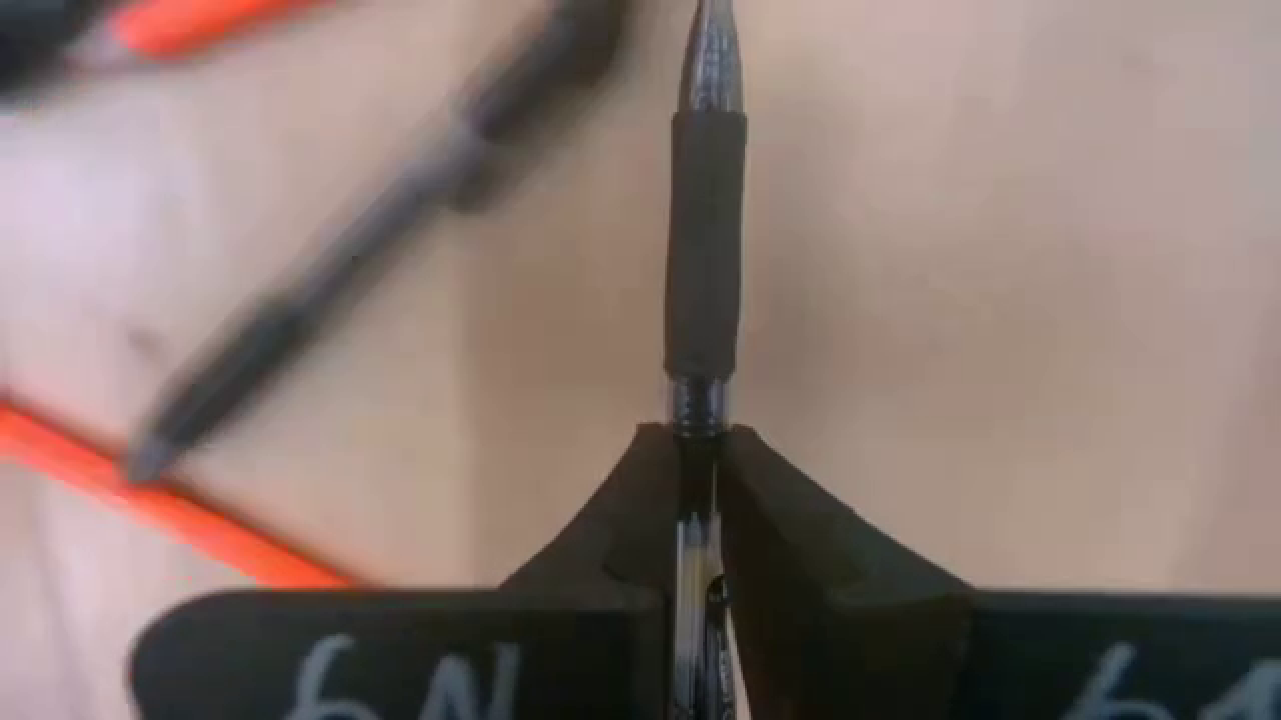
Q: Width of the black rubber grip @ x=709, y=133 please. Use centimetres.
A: 1.0 cm.
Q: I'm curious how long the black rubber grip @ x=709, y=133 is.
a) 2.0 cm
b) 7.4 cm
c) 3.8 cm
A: c
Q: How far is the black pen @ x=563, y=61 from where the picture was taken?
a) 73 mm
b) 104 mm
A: b
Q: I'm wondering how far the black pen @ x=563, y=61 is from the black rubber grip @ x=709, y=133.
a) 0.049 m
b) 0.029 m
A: b
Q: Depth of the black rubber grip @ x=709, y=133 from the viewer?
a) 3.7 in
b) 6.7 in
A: a
